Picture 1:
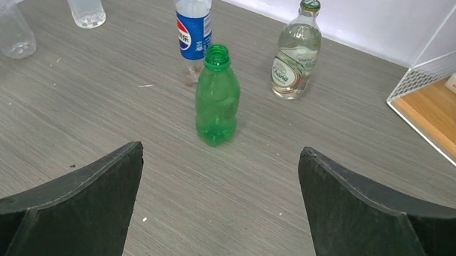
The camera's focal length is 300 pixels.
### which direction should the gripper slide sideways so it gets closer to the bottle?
right

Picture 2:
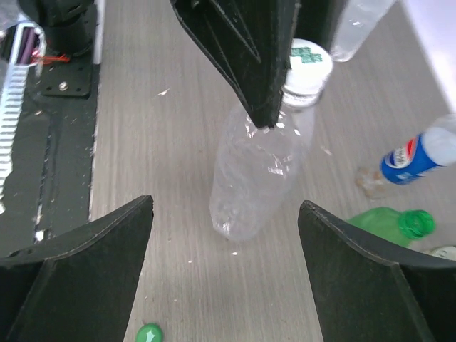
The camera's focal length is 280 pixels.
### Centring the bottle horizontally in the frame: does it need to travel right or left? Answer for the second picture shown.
left

